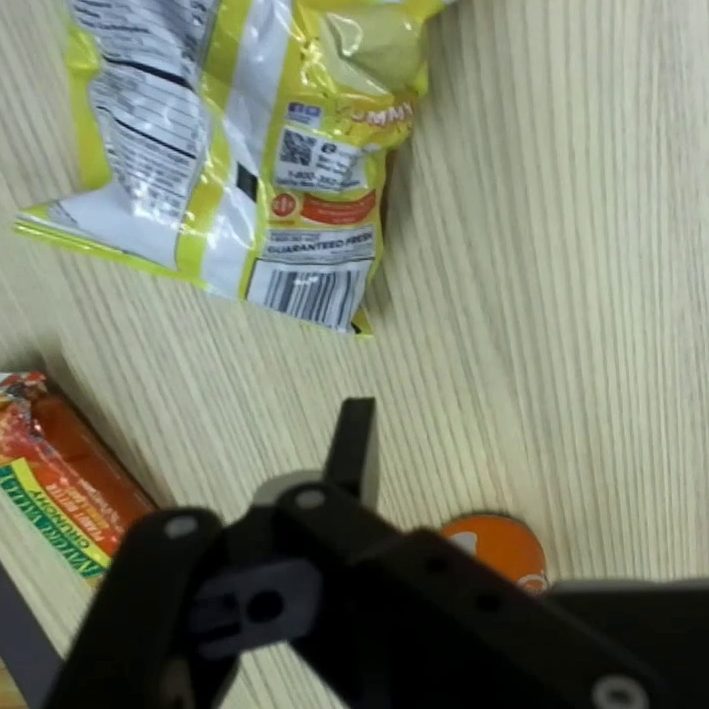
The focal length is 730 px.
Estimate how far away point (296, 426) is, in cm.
32.2
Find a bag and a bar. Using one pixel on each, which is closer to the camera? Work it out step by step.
Bag: at (247, 140), depth ≈ 21.4 cm
Bar: at (60, 474), depth ≈ 30.4 cm
Depths: 21.4 < 30.4
Answer: bag
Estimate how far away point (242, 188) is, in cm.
22.6
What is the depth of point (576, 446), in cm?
32.2
